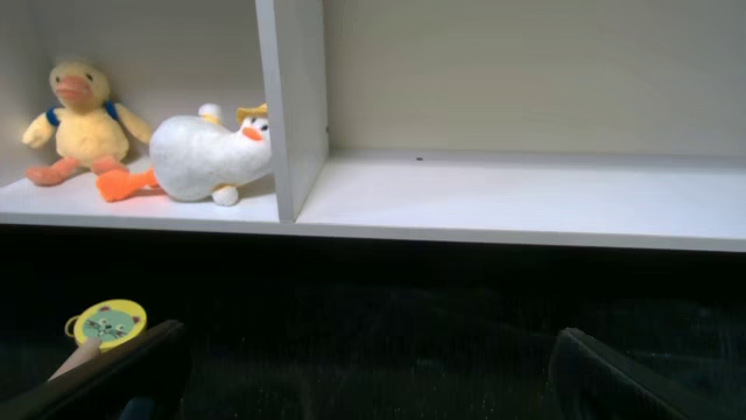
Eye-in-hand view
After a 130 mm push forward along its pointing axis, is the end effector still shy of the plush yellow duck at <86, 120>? Yes
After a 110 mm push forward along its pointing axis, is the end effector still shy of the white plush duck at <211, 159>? Yes
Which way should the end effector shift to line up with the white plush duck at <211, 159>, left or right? To line up with the white plush duck at <211, 159>, the gripper must shift left.
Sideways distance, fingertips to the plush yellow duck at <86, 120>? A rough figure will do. The side offset from the fingertips to the plush yellow duck at <86, 120> works out to 0.30 m to the left.
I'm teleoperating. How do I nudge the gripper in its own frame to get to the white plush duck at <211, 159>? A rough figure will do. In gripper coordinates, the offset from the fingertips to the white plush duck at <211, 159> is 0.14 m to the left, 0.04 m down and 0.23 m forward.
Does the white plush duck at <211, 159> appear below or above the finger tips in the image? In the image, the white plush duck at <211, 159> is above the finger tips.
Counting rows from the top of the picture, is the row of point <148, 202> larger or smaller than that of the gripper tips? The row number is smaller for point <148, 202>.
